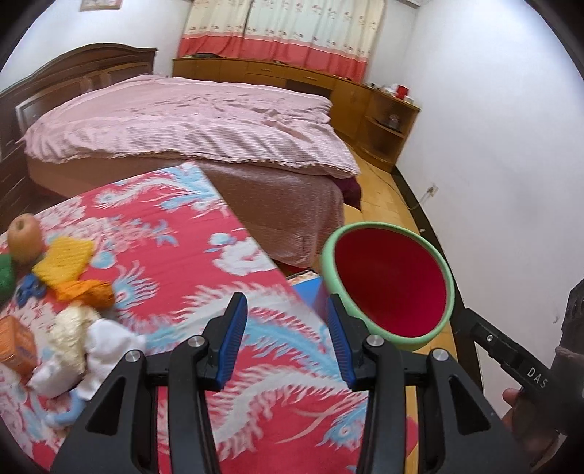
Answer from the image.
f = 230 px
| depth to the red cloth at <190, 255> | 0.24 m |
| pixel <452, 165> camera range | 1.17 m |
| greater camera distance (the bed at <190, 120>, pixel <197, 96>) | Pixel <197, 96> |
| the red cloth at <190, 255>–the wooden cabinet at <365, 97> distance | 2.70 m |
| distant one of pixel <314, 105>, pixel <393, 151> | Pixel <393, 151> |
| farther from lens, pixel <379, 199> or the wooden cabinet at <365, 97> | The wooden cabinet at <365, 97> |
| nearest pick (pixel <346, 191>, pixel <391, 81>) | Pixel <346, 191> |
